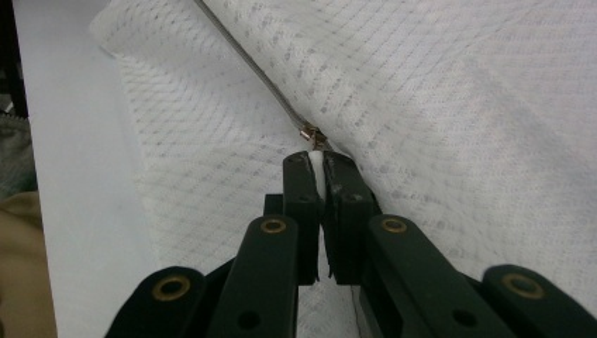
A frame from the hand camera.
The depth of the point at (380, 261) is six centimetres.
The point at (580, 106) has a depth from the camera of eleven centimetres.
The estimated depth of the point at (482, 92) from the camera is twelve centimetres.
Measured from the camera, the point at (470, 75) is twelve centimetres away.
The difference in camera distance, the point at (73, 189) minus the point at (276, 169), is four centimetres.
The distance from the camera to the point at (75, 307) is fourteen centimetres.
